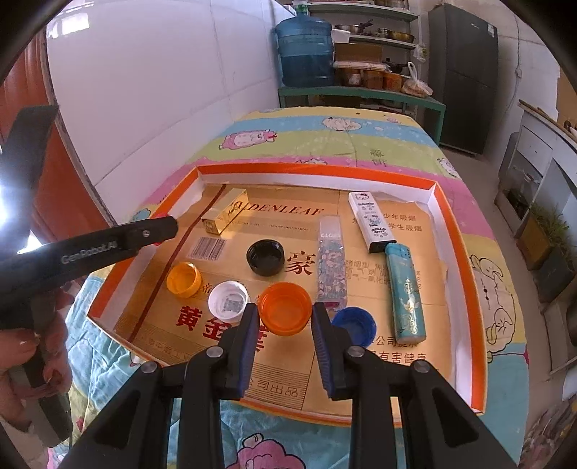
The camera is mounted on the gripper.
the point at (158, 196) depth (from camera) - 29.6cm
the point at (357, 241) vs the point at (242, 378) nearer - The point at (242, 378)
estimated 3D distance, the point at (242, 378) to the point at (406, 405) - 6.0cm
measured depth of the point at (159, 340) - 14.8cm
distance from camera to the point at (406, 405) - 5.5cm
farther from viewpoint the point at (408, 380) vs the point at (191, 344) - The point at (191, 344)
